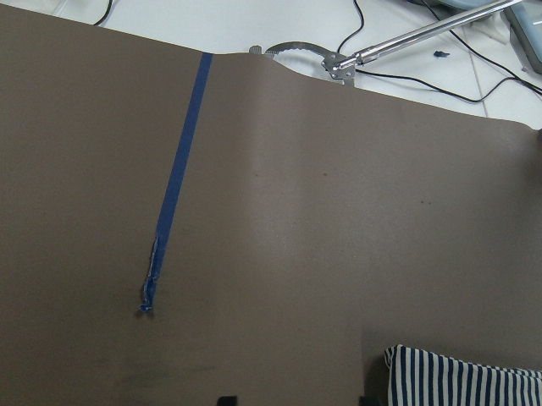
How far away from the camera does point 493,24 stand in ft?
2.342

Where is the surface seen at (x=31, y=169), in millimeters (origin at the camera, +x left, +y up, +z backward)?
(174, 26, -286)

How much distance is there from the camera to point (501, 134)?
1.369 feet

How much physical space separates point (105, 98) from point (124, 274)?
157 millimetres

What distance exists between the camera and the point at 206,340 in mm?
255

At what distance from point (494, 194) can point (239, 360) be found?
11.19 inches

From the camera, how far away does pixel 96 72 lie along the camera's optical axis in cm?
34.2

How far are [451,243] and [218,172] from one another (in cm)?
20.6

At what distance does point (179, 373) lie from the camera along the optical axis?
0.242 meters

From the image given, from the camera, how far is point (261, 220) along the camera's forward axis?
12.06 inches

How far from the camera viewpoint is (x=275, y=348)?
0.262 m

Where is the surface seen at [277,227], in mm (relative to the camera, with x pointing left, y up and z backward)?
(-5, -17, -307)

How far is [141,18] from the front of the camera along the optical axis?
1.782 feet

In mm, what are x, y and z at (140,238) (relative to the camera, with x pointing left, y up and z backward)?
(93, -24, -278)

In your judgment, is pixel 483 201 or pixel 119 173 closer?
pixel 119 173

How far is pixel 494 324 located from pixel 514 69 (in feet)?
1.806

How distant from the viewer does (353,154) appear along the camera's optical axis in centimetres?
36.0

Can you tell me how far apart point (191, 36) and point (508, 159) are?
0.425m

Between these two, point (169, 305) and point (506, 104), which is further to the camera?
point (506, 104)

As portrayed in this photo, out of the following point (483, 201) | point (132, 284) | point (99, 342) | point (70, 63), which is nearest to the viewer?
point (99, 342)

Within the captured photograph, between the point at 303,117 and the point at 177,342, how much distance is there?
224 mm

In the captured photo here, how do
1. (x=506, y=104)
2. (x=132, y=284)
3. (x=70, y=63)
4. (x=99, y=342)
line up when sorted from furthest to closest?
(x=506, y=104), (x=70, y=63), (x=132, y=284), (x=99, y=342)

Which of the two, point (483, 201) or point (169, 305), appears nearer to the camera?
point (169, 305)
